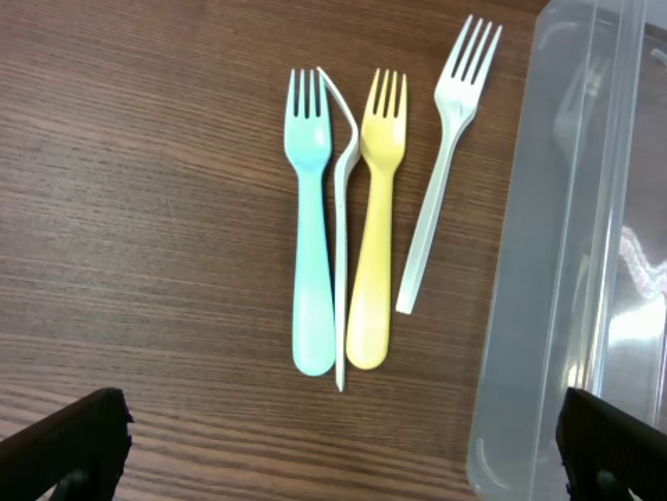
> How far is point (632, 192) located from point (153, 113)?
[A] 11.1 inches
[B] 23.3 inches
A
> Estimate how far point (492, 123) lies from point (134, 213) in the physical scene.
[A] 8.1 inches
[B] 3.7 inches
A
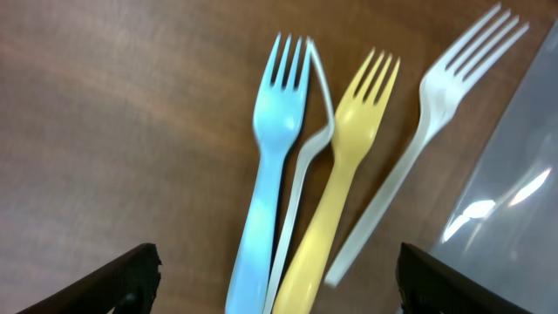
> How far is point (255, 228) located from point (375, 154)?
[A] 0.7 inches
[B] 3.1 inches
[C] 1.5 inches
B
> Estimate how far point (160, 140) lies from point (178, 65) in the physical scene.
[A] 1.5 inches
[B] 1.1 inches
A
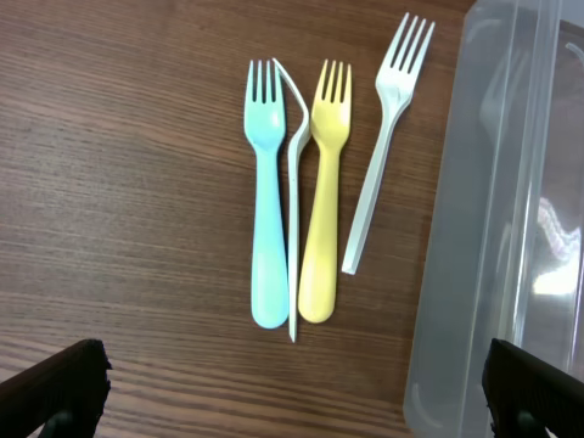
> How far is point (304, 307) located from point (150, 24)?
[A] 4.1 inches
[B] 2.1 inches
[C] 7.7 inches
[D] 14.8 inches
C
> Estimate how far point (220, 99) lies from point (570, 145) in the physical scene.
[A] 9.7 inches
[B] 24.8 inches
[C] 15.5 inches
A
